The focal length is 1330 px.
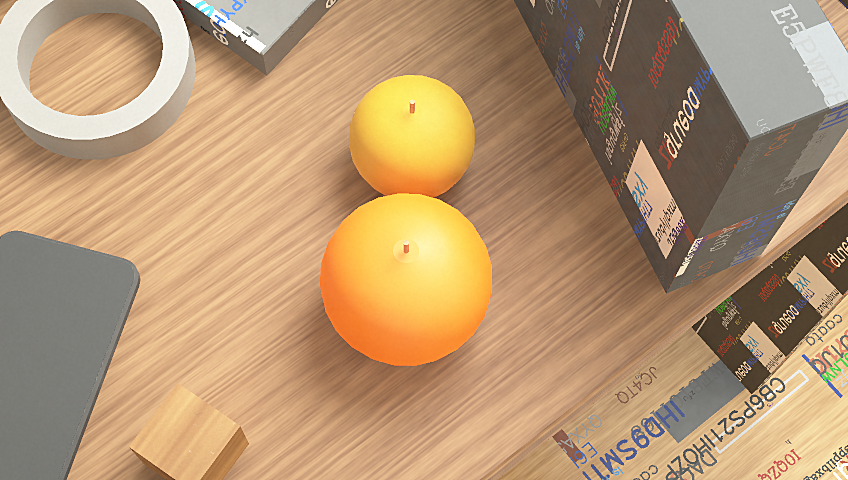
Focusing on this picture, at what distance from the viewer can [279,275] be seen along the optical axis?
67.6cm

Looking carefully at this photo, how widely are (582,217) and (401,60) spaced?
0.13 meters

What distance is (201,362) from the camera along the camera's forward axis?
0.66m

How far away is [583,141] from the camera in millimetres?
706

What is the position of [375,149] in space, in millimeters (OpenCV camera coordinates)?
(-24, -44, 647)

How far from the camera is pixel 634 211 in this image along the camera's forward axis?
0.67 meters

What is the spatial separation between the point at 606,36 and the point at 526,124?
102 millimetres

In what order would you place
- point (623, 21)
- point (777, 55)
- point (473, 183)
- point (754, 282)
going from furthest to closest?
1. point (754, 282)
2. point (473, 183)
3. point (623, 21)
4. point (777, 55)

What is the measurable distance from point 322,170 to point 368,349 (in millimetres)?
123

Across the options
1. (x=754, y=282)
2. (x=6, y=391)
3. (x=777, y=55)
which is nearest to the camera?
(x=777, y=55)

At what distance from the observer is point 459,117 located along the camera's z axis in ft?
2.14

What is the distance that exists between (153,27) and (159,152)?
73 millimetres

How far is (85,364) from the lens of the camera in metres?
0.65

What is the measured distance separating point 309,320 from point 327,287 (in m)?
0.06

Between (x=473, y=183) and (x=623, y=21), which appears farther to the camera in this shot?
(x=473, y=183)

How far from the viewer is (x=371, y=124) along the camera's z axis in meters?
0.65

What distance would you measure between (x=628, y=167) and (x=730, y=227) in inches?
2.67

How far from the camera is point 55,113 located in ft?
2.23

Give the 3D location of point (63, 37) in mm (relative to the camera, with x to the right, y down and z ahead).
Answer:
(-197, -111, 725)

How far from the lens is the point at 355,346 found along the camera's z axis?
0.62 meters

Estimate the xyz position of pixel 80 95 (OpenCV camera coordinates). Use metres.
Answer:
(-0.184, -0.078, 0.712)

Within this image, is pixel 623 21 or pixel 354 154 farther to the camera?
pixel 354 154
